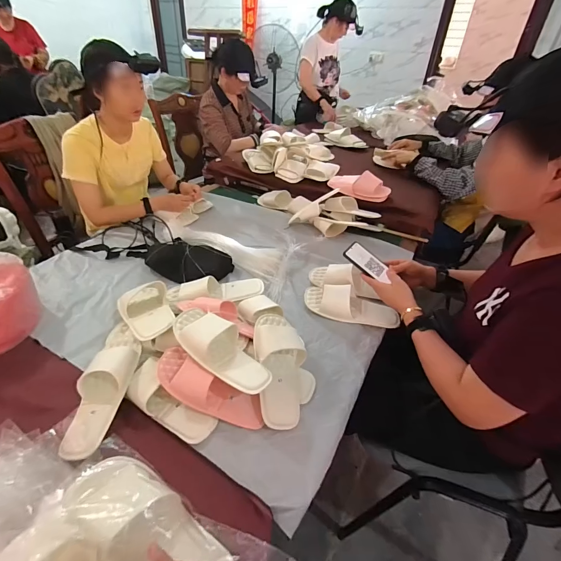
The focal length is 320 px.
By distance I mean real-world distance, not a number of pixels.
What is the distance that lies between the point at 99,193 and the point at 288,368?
2.896 ft

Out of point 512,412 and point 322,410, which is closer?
point 512,412

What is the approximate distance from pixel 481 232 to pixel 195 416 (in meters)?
1.287

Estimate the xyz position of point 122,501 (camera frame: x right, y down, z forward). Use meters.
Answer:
(-0.219, 0.303, 0.456)

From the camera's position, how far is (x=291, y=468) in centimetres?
55.5

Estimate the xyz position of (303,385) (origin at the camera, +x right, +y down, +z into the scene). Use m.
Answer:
(0.046, 0.211, 0.661)

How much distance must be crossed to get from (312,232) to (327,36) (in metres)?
1.470

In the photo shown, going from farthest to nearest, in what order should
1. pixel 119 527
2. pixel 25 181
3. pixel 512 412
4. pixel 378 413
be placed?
pixel 25 181, pixel 378 413, pixel 512 412, pixel 119 527

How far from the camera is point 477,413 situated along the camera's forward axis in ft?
1.838

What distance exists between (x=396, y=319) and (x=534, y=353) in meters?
0.302

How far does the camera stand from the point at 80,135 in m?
0.993

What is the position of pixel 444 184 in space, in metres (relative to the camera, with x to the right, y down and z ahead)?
(0.622, -0.365, 1.197)

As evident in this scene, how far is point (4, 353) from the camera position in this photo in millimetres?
697

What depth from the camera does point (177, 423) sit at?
0.594m

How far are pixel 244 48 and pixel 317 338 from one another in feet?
4.274

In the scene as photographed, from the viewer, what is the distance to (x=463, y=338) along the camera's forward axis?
634 mm

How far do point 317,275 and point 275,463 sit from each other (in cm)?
50.3

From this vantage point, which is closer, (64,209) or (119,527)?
(119,527)

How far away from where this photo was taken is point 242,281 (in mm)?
889

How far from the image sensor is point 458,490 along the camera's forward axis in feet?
2.259

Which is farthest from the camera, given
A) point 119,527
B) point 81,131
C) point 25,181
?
point 25,181

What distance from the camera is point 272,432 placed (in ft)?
1.949

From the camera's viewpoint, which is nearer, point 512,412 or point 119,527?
point 119,527
